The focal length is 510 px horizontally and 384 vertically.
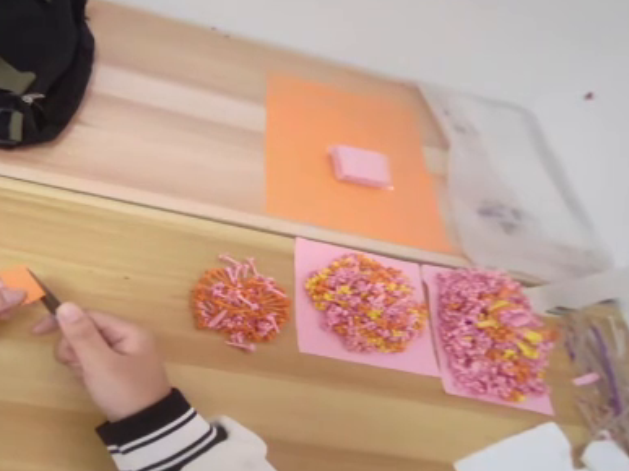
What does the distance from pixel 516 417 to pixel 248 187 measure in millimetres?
350

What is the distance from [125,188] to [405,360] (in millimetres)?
308

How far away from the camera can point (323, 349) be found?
1.458ft

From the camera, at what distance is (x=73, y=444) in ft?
0.949

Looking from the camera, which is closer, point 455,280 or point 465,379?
point 465,379

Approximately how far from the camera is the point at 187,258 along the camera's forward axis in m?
0.424

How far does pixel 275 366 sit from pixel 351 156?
320mm

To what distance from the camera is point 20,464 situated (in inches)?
10.42

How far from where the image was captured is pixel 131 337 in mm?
288

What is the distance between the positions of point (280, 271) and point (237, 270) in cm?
4.3

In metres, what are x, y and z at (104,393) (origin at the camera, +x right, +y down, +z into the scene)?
(-0.113, 0.119, 0.266)

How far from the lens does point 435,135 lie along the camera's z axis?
0.728 meters

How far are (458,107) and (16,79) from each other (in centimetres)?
57.2

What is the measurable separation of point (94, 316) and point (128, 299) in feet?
0.268

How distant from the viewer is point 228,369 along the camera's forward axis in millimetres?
383

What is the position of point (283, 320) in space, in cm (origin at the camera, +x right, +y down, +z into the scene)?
(-2.5, 9.2, 43.3)

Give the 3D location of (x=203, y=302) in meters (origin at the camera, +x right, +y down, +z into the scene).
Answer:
(-0.084, 0.069, 0.400)

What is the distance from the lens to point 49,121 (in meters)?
0.418

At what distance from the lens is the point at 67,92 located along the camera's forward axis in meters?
0.444
